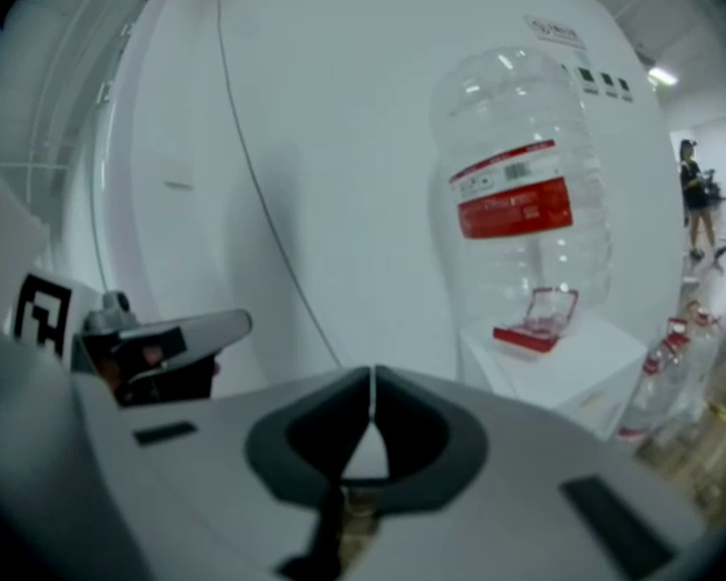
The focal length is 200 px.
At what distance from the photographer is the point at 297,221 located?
0.464 meters

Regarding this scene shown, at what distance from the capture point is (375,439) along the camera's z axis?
0.607 m

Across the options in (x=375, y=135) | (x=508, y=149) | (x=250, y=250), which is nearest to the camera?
(x=508, y=149)

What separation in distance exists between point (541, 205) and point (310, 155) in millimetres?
475

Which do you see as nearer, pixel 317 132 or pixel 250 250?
pixel 317 132

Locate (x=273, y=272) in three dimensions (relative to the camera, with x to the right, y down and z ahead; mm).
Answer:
(-241, -46, 511)

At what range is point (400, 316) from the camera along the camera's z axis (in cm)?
49.5

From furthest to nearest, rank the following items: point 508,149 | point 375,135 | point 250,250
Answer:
point 250,250 > point 375,135 > point 508,149

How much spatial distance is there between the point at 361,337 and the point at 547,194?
0.483 m

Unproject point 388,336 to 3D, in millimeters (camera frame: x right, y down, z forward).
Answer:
(67, 120, 515)

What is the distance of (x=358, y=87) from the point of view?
1.132ft

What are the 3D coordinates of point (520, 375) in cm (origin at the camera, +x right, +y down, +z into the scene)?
(24.0, 13.6, 24.8)

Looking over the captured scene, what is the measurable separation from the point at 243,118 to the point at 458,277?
2.414 ft

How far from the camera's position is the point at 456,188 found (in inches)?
10.01

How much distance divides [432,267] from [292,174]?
16.23 inches

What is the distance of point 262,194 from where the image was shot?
457 mm

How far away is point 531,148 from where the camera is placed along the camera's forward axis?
0.470 feet

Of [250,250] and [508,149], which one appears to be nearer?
[508,149]

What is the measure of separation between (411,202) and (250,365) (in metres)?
0.698

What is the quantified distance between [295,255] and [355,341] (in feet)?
0.907

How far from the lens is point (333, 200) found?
438 millimetres

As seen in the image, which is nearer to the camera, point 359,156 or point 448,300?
point 359,156

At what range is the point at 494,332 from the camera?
310 millimetres
